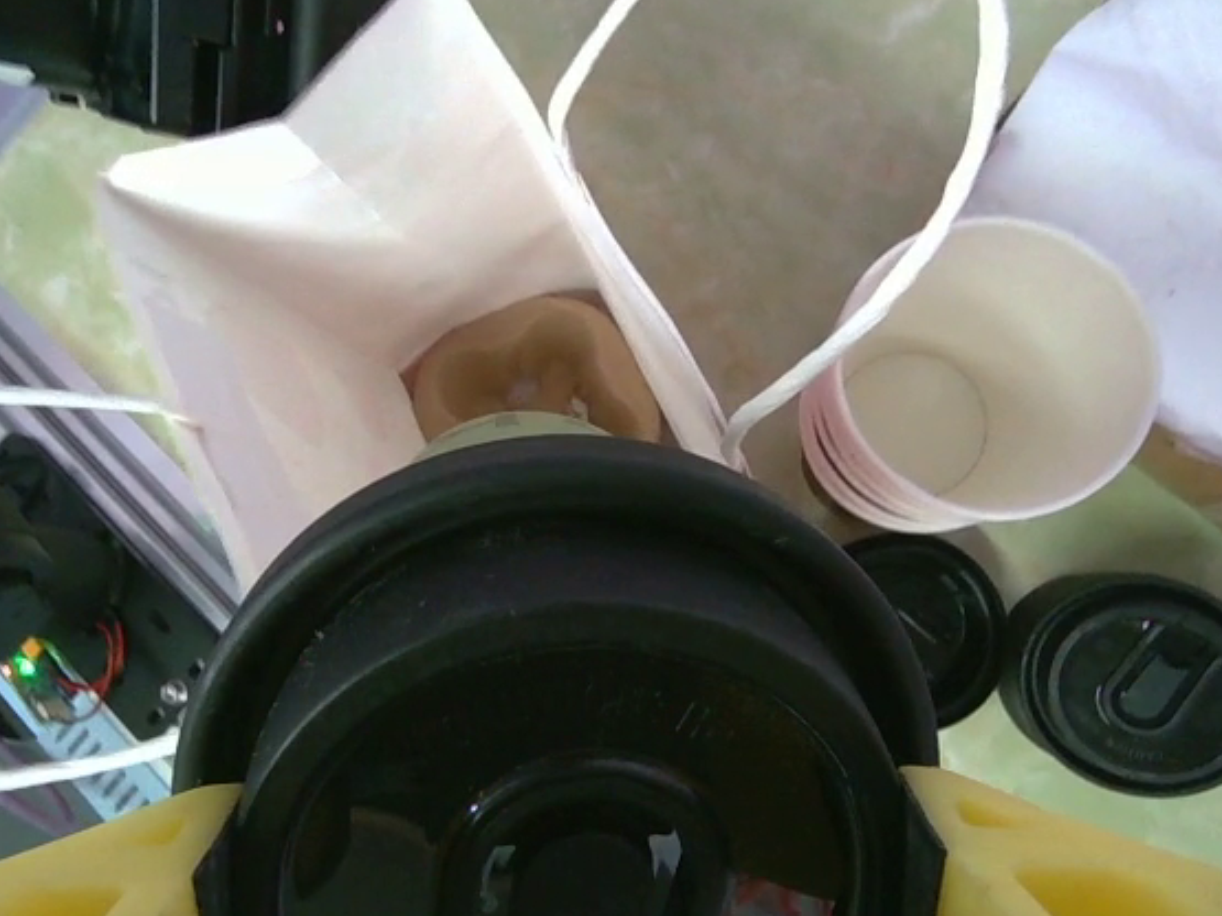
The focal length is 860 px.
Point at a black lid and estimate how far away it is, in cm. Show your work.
Pixel: (1126, 677)
Endpoints: (1126, 575), (1126, 791)
Size in pixels = 791 - 575 = 216 px
True size ~ 8.7 cm
Depth = focal length * true size / size in pixels = 860 * 8.7 / 216 = 34.6 cm
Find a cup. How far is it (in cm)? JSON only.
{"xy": [998, 395], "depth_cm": 31.9}
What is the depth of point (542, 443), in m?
0.089
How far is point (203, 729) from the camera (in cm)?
9.2
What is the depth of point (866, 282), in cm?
25.3
